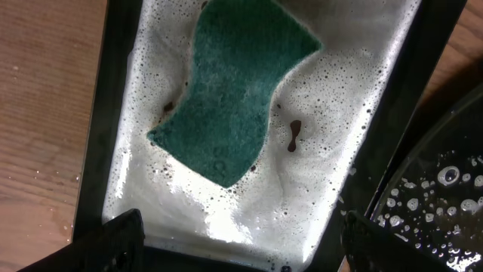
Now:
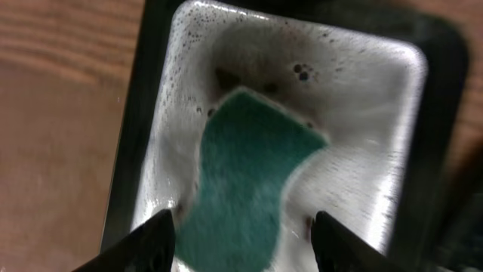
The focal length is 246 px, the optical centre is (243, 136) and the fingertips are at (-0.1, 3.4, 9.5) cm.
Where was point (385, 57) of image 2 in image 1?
out of view
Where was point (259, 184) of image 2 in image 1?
[250, 82]
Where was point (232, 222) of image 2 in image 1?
[221, 115]
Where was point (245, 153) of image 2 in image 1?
[239, 46]
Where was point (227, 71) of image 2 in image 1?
out of view
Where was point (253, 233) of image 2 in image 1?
[240, 128]
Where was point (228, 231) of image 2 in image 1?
[216, 123]
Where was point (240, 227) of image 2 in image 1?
[228, 121]
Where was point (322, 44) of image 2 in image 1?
out of view
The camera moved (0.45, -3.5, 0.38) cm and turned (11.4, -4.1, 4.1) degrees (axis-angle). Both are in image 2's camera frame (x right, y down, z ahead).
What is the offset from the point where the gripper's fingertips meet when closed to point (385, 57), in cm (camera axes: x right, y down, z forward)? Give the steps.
Match in image 1: out of view, so can't triangulate
Estimated depth ≈ 16.6 cm
Right of the camera = (x - centre x) × depth / focal length = (385 - 243) × 16.6 / 246 = 9.6 cm
Down from the camera = (y - centre y) × depth / focal length = (57 - 136) × 16.6 / 246 = -5.3 cm
From the fingertips = (right, down, depth) - fingertips = (9.6, -5.3, 16.6) - (-0.1, 3.4, 9.5) = (9.7, -8.7, 7.1) cm
Is that point where the fingertips would close? no
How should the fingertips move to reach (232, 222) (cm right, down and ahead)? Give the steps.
Match in image 1: (221, 115)
Lens distortion: small
Corrected for the turn = (221, 115) rotated by (-11.4, 4.1, -4.1) degrees = (239, 165)
Disparity in y = 165 - 222 = -57 px
Pixels from centre = 165 - 136 = 29 px
Depth = (focal length × move down - pixels from centre × move ahead) / disparity = (246 × (-3.5) - 29 × 0.38) / (-57) = (-861 - 11.02) / (-57) = -872.02 / (-57) = 15.3 cm
Right of the camera = (x - centre x) × depth / focal length = (232 - 243) × 15.3 / 246 = -0.7 cm
Down from the camera = (y - centre y) × depth / focal length = (222 - 136) × 15.3 / 246 = 5.3 cm
From the fingertips = (right, down, depth) - fingertips = (-0.7, 5.3, 15.3) - (-0.1, 3.4, 9.5) = (-0.6, 1.9, 5.8) cm
Is that point where the fingertips would close? no
